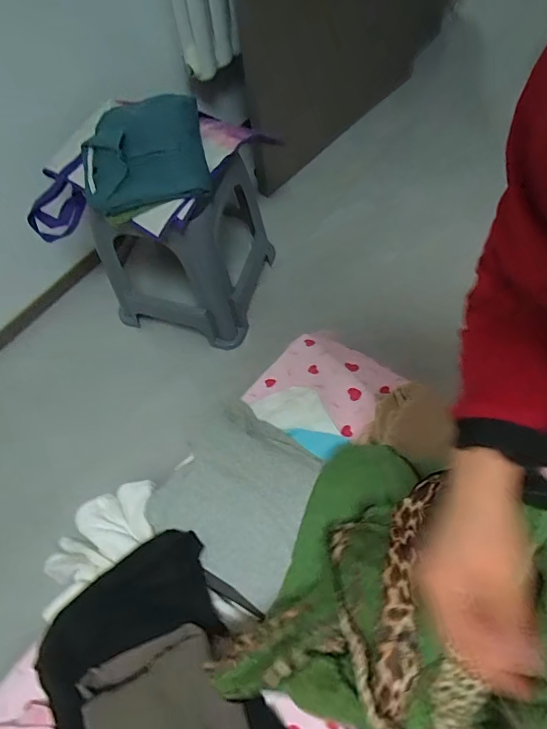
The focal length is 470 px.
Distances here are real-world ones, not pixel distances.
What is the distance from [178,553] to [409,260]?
1267 mm

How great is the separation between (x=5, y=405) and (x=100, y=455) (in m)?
0.287

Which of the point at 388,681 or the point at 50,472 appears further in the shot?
the point at 50,472

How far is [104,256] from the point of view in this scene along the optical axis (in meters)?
1.138

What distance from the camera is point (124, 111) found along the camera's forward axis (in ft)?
3.096

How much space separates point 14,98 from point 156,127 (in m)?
0.291

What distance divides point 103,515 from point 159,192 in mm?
616

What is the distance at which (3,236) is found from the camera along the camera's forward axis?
1194 millimetres

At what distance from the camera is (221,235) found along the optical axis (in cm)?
132.3

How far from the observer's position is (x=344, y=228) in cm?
152.7

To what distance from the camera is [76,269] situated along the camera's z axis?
1.373 meters

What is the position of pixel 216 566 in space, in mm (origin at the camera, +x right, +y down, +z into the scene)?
(-71, 253, 585)

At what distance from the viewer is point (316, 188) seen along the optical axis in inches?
60.44

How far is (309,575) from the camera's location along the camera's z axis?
542 mm

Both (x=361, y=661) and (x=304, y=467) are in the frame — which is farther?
(x=304, y=467)

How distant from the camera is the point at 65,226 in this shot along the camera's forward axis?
1.006 metres

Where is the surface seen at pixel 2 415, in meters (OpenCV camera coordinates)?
(-0.740, 0.140, 1.279)

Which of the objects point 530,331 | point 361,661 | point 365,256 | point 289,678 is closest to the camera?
point 530,331

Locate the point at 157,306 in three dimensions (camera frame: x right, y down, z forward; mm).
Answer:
(-307, -155, 1241)

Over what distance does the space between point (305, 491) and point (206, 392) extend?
0.905 metres

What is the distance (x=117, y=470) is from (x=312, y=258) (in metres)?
0.882

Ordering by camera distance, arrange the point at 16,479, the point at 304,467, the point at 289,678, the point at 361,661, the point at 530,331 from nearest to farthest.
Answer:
the point at 530,331 < the point at 361,661 < the point at 289,678 < the point at 304,467 < the point at 16,479

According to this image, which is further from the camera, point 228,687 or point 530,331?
point 228,687
